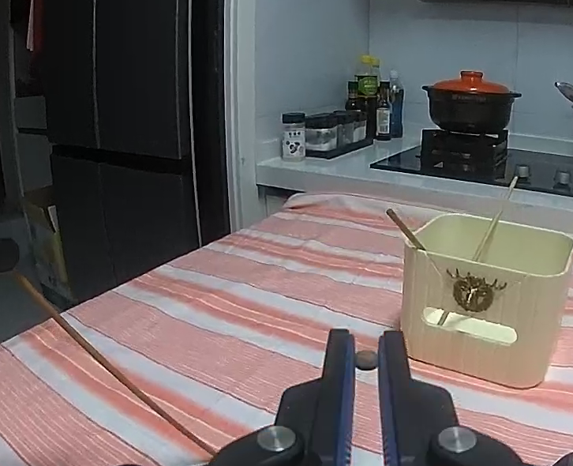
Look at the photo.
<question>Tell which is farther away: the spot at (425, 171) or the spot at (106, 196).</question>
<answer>the spot at (106, 196)</answer>
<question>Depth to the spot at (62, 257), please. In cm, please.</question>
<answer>approximately 192.9 centimeters</answer>
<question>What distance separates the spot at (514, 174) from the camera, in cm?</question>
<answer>approximately 97.0 centimeters</answer>
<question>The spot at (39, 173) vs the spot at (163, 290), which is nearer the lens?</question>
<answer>the spot at (163, 290)</answer>
